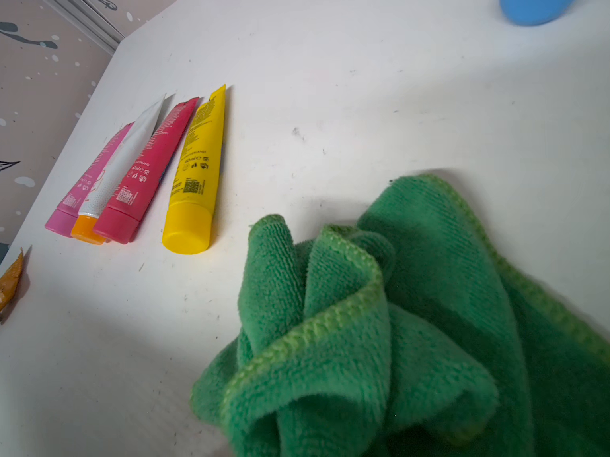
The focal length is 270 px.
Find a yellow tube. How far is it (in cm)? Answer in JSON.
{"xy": [195, 182], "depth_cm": 16.2}
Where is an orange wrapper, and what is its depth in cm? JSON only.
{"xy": [4, 287], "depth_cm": 32.2}
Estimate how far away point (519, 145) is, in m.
0.09
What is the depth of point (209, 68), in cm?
24.5
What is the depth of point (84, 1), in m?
0.50
